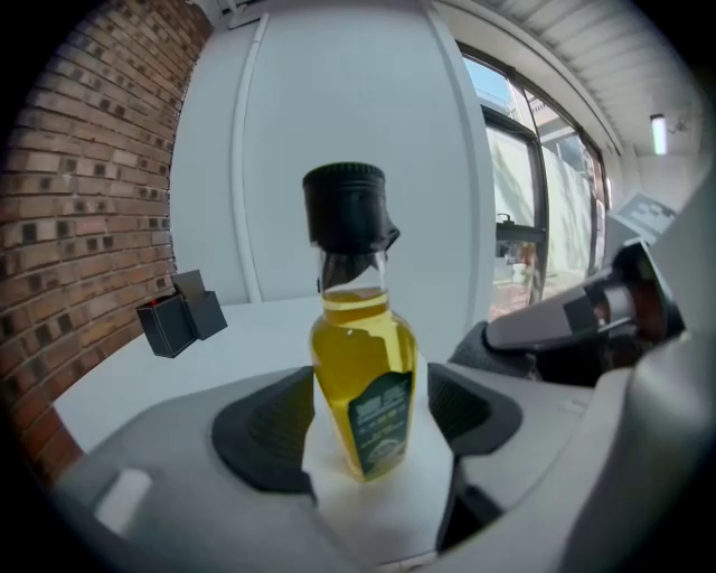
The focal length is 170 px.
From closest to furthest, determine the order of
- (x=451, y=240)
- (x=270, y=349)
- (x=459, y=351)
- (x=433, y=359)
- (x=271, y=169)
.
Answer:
(x=459, y=351)
(x=270, y=349)
(x=271, y=169)
(x=451, y=240)
(x=433, y=359)

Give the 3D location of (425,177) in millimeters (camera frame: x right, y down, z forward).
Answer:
(216, -376, 511)

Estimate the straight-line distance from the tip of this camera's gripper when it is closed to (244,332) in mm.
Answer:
370

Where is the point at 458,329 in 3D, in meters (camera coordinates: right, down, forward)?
(0.414, 0.199, 0.669)

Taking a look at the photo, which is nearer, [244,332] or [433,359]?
[244,332]

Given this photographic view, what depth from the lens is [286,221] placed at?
0.510 meters

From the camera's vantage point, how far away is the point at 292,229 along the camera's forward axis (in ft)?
1.703

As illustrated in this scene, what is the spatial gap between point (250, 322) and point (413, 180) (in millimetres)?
667

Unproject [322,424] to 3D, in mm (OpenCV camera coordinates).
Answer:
(-44, 149, 145)

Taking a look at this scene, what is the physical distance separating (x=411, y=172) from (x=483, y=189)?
288 millimetres

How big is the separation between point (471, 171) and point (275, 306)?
85.3 centimetres

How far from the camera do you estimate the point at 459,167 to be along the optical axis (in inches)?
19.96

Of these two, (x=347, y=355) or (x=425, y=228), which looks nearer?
(x=347, y=355)

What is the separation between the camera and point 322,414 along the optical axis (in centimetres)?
15.7

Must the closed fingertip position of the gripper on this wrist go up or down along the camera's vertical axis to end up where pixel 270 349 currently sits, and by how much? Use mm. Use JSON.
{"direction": "down", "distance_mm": 69}

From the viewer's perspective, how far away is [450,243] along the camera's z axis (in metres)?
0.576

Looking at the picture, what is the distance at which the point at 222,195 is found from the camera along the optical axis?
449 millimetres

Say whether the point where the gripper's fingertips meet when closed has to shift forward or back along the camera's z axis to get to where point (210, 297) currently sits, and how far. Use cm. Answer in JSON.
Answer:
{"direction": "forward", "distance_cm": 21.5}

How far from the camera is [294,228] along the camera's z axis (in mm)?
519

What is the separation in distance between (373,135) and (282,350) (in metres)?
0.677

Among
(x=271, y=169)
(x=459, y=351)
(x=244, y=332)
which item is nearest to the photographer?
(x=459, y=351)

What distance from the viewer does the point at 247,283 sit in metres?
0.526

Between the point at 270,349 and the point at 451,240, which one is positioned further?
the point at 451,240

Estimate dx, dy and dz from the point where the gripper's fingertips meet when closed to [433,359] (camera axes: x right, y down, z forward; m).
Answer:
(0.309, 0.292, 0.587)

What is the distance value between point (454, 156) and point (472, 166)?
7.8cm

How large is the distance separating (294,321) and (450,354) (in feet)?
2.264

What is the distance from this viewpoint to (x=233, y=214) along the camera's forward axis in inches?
18.52
